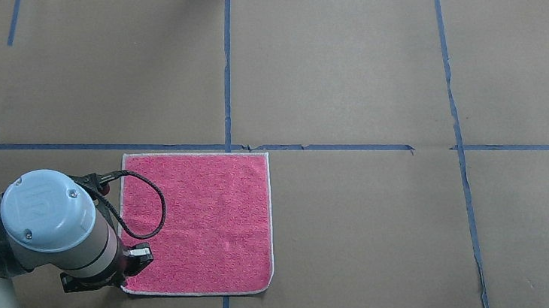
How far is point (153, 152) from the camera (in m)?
0.892
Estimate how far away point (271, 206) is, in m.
0.857
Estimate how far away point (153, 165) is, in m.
0.882
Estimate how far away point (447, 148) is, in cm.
89.8
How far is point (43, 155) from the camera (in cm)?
88.9
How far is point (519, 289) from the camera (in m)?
0.816
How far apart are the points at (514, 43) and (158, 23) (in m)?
0.667
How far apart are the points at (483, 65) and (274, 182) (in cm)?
45.4
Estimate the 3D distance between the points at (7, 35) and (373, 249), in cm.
76.3
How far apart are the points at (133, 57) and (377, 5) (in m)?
0.475
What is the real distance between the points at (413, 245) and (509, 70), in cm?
39.6
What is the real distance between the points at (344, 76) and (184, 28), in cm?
31.0
